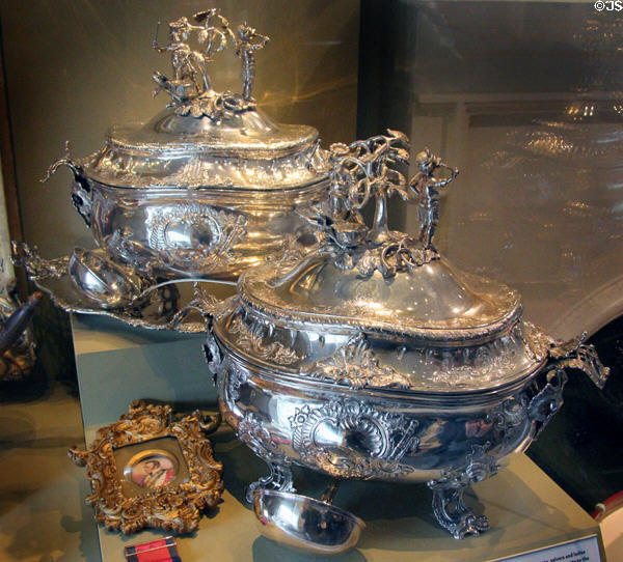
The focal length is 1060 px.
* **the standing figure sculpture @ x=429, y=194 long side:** 87mm
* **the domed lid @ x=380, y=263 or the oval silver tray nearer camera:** The domed lid
